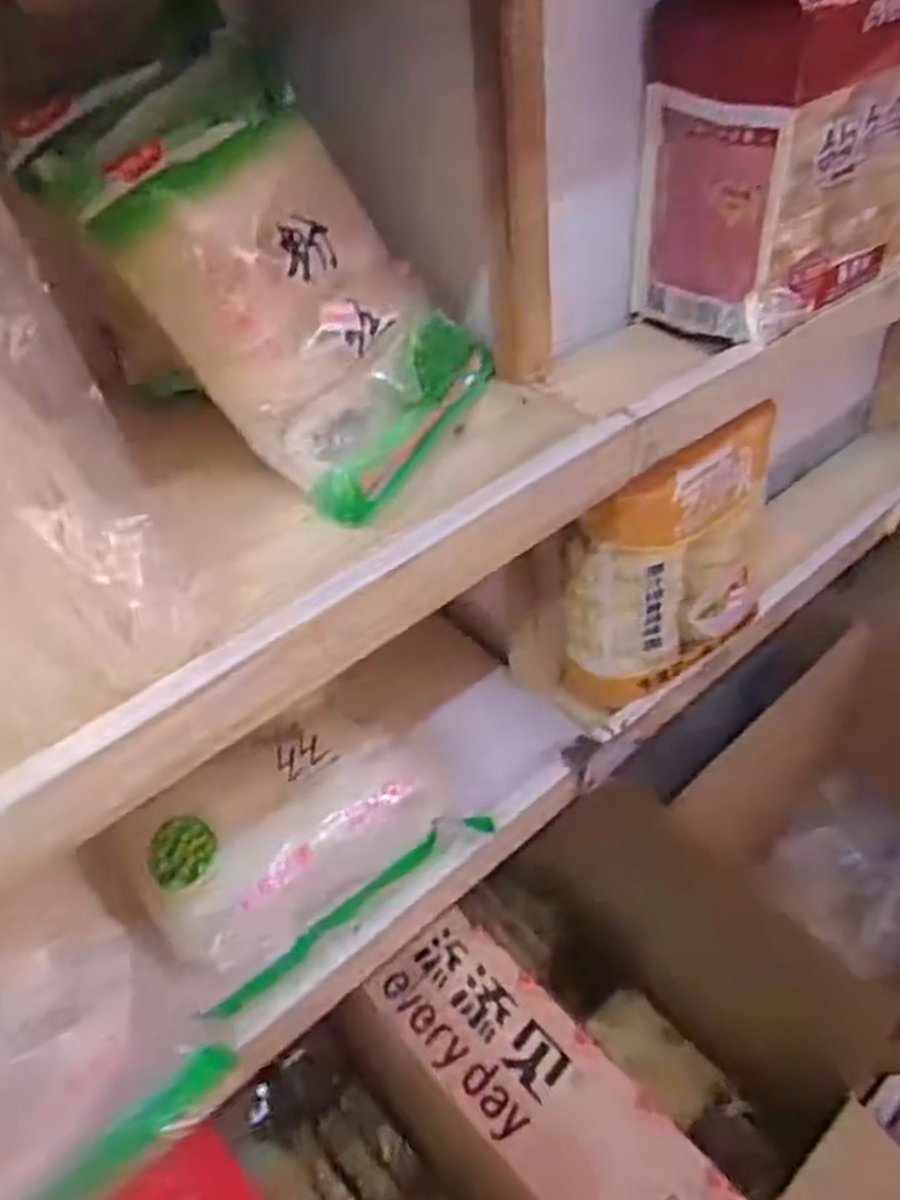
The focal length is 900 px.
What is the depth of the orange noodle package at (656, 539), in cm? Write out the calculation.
Opposite edges: (773, 402), (584, 705)
Real size ≈ 26.4 cm
Apparent size = √((773 - 584)² + (705 - 402)²) = 357 px
Distance from the camera = focal length × real size / apparent size = 900 × 26.4 / 357 = 66.6 cm
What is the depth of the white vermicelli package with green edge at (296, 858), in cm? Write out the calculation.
Opposite edges: (165, 950), (419, 746)
Real size ≈ 21.2 cm
Apparent size = √((419 - 165)² + (950 - 746)²) = 326 px
Distance from the camera = focal length × real size / apparent size = 900 × 21.2 / 326 = 58.5 cm
